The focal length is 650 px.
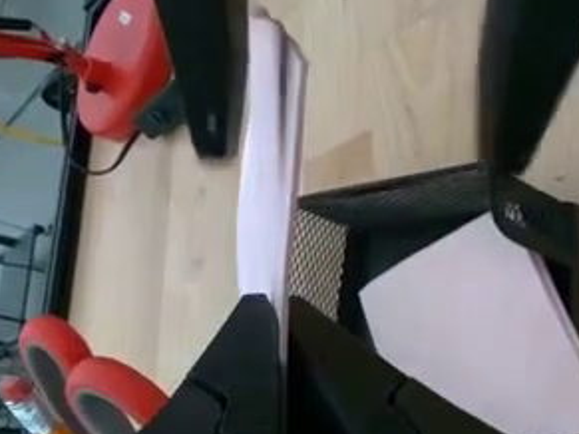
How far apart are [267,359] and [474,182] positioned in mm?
162

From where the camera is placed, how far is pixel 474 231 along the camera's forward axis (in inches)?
9.64

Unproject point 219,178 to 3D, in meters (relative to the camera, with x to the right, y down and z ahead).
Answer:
(-0.046, -0.025, 0.414)

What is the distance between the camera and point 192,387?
7.3 centimetres

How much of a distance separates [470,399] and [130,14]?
435 mm

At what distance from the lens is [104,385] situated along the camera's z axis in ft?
0.509

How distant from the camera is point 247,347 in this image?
8.4cm

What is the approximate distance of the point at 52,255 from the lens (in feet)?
1.869

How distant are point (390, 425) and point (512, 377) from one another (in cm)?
17.7

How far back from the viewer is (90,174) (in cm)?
58.1

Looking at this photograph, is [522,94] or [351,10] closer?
[522,94]

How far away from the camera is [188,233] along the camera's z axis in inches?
16.89

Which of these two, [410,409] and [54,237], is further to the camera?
[54,237]

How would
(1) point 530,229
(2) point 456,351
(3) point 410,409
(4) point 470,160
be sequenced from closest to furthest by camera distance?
(3) point 410,409 → (1) point 530,229 → (2) point 456,351 → (4) point 470,160

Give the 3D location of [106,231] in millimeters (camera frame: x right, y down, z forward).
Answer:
(-156, 13, 532)

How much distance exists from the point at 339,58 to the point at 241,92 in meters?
0.277

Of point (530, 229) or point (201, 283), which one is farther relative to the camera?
point (201, 283)

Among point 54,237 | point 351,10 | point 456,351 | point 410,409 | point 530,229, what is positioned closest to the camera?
point 410,409

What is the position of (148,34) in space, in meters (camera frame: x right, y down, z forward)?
(-0.114, -0.146, 0.504)

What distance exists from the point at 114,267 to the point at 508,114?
0.460m

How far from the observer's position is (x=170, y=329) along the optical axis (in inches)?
16.41

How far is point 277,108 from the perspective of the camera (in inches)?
4.28

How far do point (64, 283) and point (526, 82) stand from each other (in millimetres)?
544
